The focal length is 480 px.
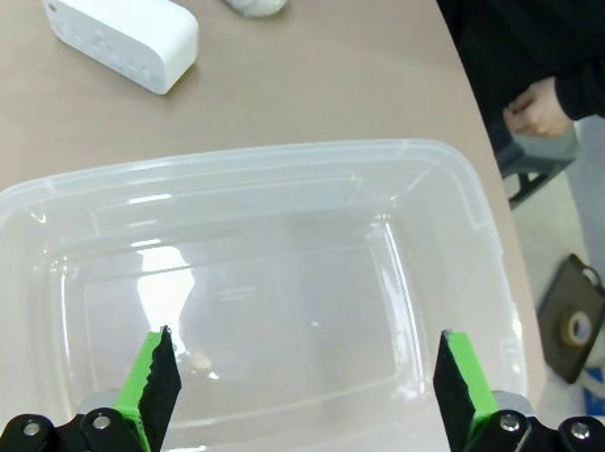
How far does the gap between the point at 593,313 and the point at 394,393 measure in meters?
1.461

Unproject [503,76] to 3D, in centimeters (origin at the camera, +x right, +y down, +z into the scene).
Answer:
(30.6, -22.2, 65.5)

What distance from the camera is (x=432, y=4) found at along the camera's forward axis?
49.4 cm

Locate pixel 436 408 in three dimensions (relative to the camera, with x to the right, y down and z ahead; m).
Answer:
(0.113, 0.153, 0.372)

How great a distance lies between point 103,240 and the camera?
337mm

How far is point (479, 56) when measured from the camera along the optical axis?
0.660 m

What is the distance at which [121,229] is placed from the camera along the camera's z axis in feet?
1.084

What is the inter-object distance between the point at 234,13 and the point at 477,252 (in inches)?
12.40

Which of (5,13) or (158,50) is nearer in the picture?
(158,50)

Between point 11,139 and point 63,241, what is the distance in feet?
0.380

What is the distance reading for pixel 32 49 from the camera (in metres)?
0.377

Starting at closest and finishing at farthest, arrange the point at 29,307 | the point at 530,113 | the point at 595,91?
the point at 29,307 → the point at 595,91 → the point at 530,113

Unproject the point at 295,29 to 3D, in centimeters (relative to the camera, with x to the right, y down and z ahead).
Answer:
(-0.5, -19.2, 44.1)

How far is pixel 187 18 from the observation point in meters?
0.341

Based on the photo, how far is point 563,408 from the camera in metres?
1.355

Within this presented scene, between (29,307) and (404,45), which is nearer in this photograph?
(29,307)

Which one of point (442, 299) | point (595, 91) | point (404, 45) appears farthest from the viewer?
point (595, 91)

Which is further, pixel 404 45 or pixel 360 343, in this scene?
pixel 404 45

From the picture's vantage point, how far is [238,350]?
349 mm

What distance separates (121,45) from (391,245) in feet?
0.904

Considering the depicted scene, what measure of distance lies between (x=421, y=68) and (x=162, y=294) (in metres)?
0.332

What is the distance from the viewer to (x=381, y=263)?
0.392 metres

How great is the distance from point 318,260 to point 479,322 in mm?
136
